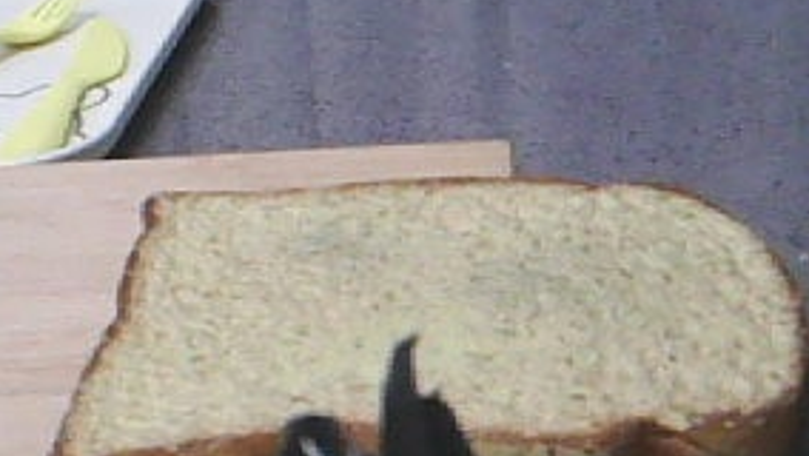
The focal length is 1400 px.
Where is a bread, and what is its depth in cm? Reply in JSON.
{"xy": [613, 329], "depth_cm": 26.9}
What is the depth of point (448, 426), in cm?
10.0
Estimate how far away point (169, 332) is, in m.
0.280
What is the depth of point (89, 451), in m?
0.244
